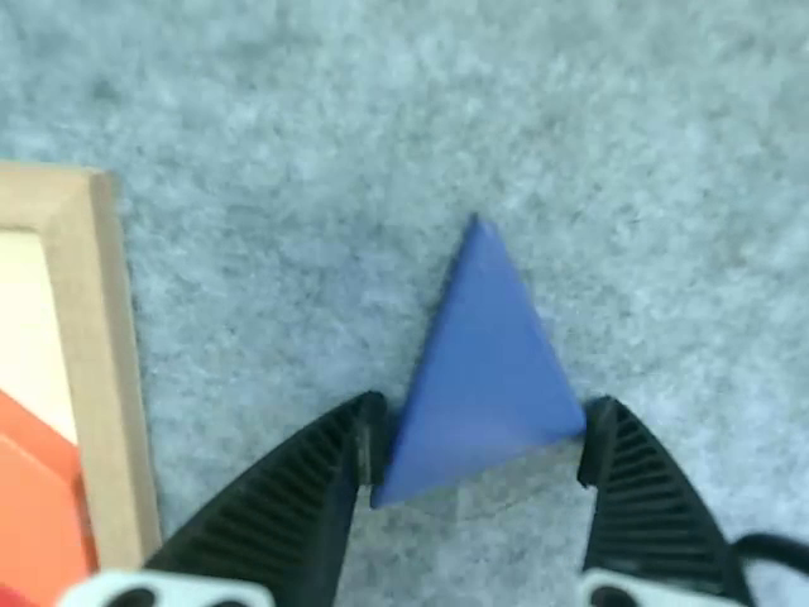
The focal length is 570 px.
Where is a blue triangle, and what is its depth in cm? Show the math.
Position in the image: (489, 397)
Opposite edges: (421, 360), (584, 417)
Size in the image = sqrt((584 - 421)**2 + (417 - 360)**2) = 173 px
Physical size ~ 3.3 cm
Distance = focal length * physical size / size in the image = 570 * 3.3 / 173 = 10.9 cm
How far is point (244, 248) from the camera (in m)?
0.106
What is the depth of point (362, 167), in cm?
10.0
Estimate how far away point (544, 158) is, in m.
0.099
